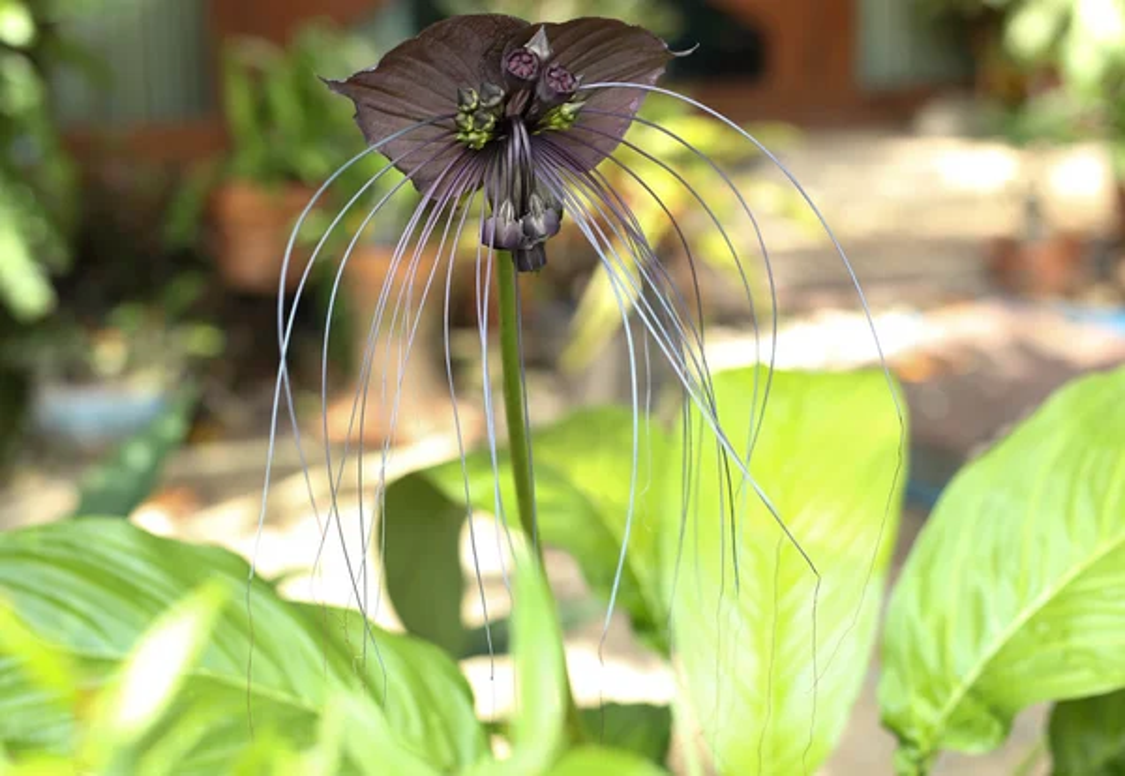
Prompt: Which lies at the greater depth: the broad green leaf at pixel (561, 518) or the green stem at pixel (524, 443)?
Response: Farther: the broad green leaf

